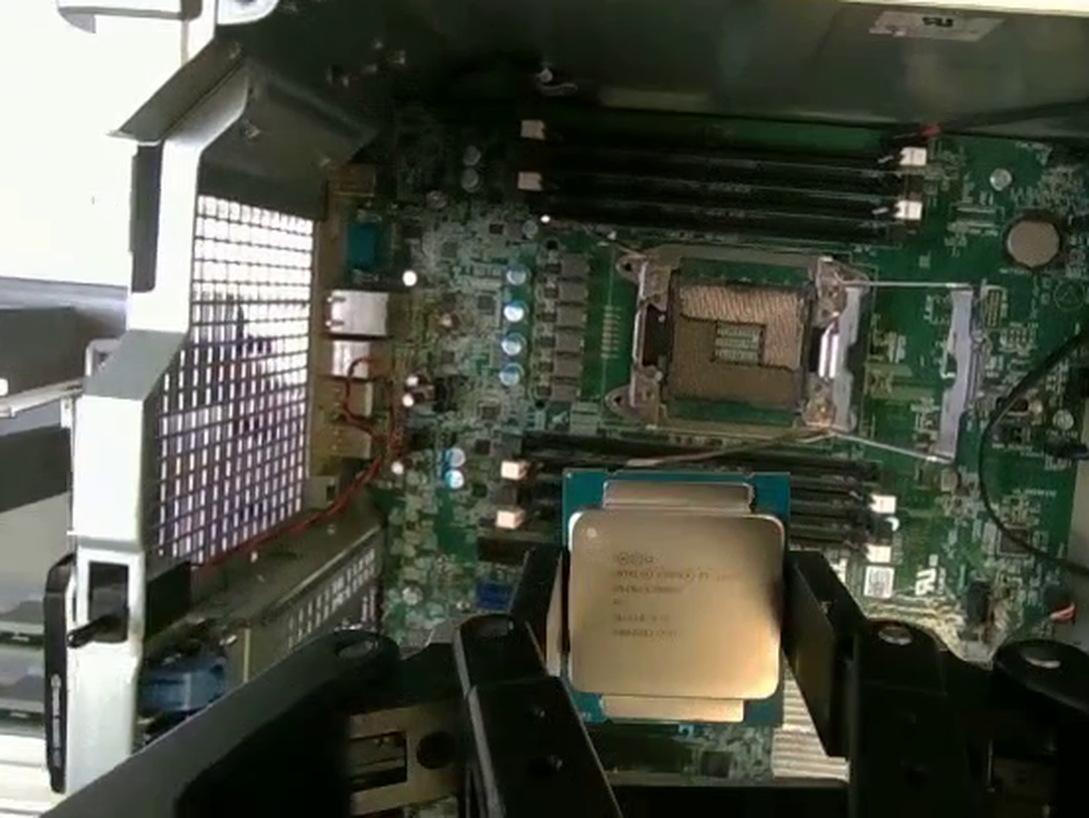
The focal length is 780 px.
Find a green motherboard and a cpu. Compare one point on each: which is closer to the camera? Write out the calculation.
Green motherboard: at (453, 376), depth ≈ 33.2 cm
Cpu: at (671, 608), depth ≈ 13.8 cm
Comparison: 13.8 < 33.2
Answer: cpu
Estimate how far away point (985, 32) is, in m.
0.206
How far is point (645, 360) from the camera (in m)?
0.323
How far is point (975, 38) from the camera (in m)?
0.212
